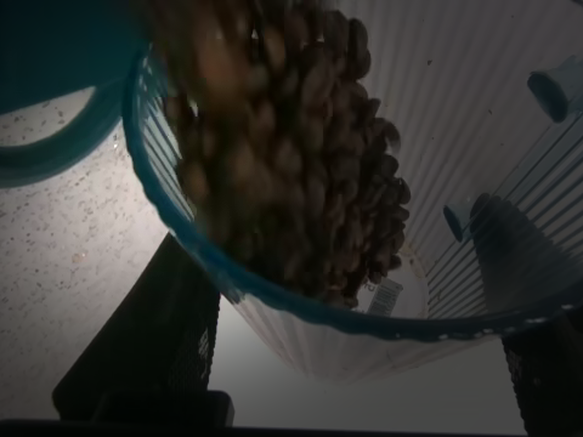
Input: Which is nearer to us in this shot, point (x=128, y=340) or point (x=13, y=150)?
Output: point (x=128, y=340)
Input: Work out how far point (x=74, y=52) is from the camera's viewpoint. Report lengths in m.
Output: approx. 0.111m
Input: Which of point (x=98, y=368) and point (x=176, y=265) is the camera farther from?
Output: point (x=176, y=265)
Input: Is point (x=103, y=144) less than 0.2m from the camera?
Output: no
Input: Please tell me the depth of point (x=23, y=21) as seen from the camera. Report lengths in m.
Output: approx. 0.107m
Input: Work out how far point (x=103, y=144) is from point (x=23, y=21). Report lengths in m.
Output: approx. 0.155m
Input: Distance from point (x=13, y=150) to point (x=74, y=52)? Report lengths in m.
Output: approx. 0.032m
